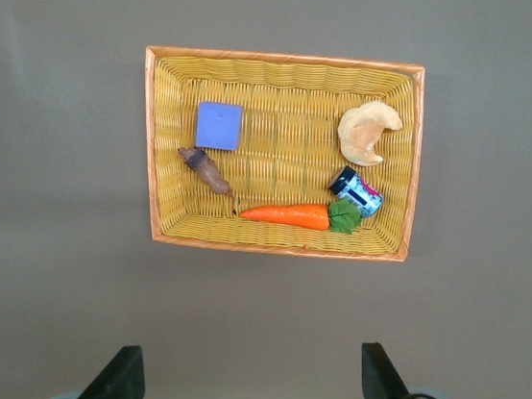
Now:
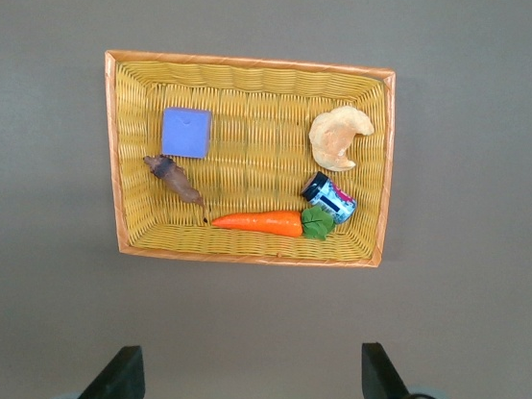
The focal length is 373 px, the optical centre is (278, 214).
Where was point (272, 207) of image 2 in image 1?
[299, 200]
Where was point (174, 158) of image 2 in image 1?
[206, 150]
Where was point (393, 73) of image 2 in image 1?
[422, 69]
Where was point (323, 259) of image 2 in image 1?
[349, 252]
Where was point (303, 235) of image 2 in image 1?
[330, 228]
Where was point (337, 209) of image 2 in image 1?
[364, 202]
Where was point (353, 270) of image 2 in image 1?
[379, 265]
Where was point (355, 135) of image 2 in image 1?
[384, 129]
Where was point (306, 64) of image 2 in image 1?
[337, 60]
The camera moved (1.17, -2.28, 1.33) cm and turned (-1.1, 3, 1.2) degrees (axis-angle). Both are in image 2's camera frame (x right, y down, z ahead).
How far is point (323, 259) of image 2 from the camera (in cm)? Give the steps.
Same point in image 1: (349, 252)
Lens distortion: small
Without the rotation = (349, 252) rotated by (1.1, -3, -1.2) degrees = (330, 243)
Disparity in y = 243 - 259 = -16 px
Pixels from centre = 243 - 214 = 29 px
Depth = (focal length × move down - pixels from centre × move ahead) / disparity = (373 × (-2.28) - 29 × 1.33) / (-16) = (-850.44 - 38.57) / (-16) = -889.01 / (-16) = 55.6 cm
